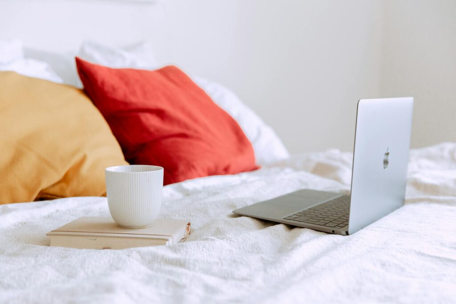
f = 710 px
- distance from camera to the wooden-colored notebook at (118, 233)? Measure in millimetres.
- That's 990 millimetres.
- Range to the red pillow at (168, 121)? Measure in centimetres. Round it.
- I'd say 154 centimetres.
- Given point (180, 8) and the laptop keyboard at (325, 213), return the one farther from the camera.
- Probably point (180, 8).
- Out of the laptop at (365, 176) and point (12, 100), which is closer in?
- The laptop at (365, 176) sits closer.
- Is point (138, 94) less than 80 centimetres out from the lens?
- no
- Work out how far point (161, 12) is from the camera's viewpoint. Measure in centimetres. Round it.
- Around 221 centimetres.
